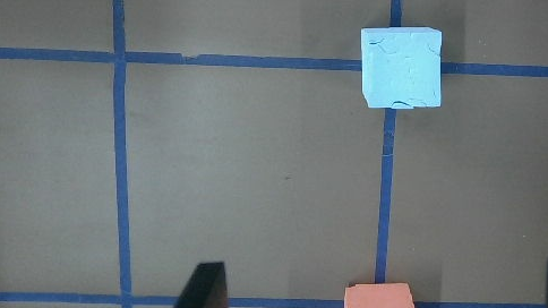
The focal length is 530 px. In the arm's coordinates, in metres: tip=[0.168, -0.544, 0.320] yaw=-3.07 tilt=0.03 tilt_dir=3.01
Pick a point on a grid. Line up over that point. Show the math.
Grid: pixel (391, 161)
Going straight down, the gripper lands at: (348, 104)
Gap right in the image: about 0.039 m
Gap up in the image: about -0.057 m
Image right, in the arm's axes = (cos(yaw), sin(yaw)) = (cos(-3.07), sin(-3.07)) = (-0.997, -0.072)
Image up, in the arm's axes = (-sin(yaw), cos(yaw)) = (0.072, -0.997)
Move = gap right * image right + gap up * image up = 0.039 * (-0.997, -0.072) + (-0.057) * (0.072, -0.997) = (-0.043, 0.054) m
New position = tip + move = (0.168, -0.544) + (-0.043, 0.054) = (0.125, -0.490) m
Length of the move = sqrt((-0.043)^2 + 0.054^2) = 0.069 m
Lined up before the move (within 0.02 m)? 0.069 >= 0.02, so no
